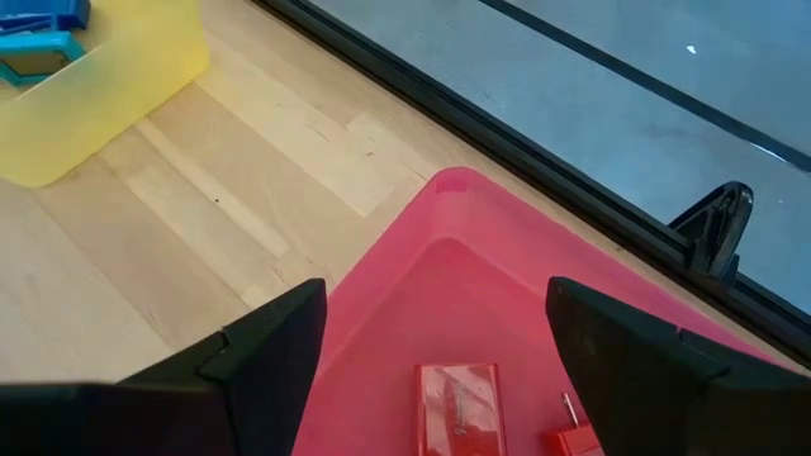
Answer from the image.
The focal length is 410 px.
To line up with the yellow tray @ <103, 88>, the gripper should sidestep left.
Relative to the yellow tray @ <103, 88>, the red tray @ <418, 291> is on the right in the image.
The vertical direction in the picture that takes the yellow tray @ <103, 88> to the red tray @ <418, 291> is down.
